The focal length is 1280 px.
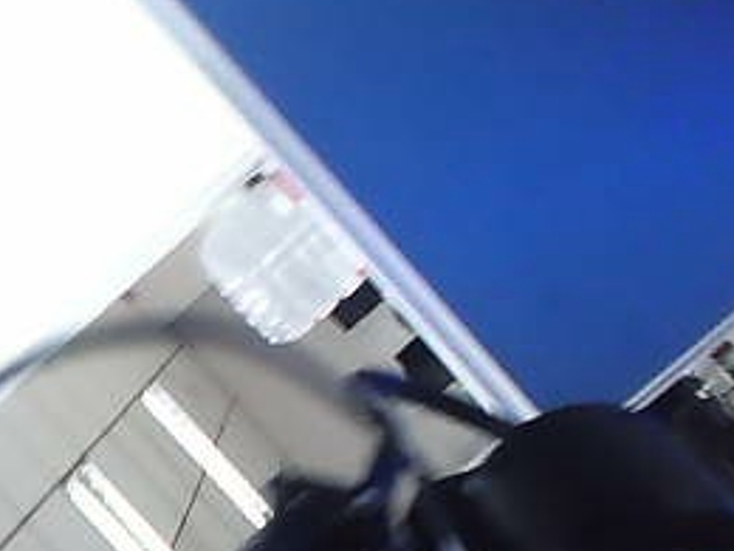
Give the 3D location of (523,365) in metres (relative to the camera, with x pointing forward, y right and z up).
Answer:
(0.835, 0.101, -0.059)

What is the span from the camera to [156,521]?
473.8 centimetres

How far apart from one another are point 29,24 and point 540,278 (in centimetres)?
104.7

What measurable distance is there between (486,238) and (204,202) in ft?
3.001

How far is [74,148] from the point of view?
1.674 m

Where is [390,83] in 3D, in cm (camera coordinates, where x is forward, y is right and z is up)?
(82.4, 1.5, 12.1)

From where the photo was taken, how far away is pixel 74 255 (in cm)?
168.8

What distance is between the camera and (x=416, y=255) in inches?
32.67

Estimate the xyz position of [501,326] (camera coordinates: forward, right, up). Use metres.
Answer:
(0.834, 0.086, -0.033)

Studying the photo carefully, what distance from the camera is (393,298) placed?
866 mm

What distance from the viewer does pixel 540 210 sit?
32.76 inches

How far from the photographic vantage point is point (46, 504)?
4147 mm

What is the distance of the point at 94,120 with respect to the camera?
1672 mm

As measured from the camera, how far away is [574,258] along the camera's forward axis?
2.738 feet

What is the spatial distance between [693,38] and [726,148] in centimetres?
7.2
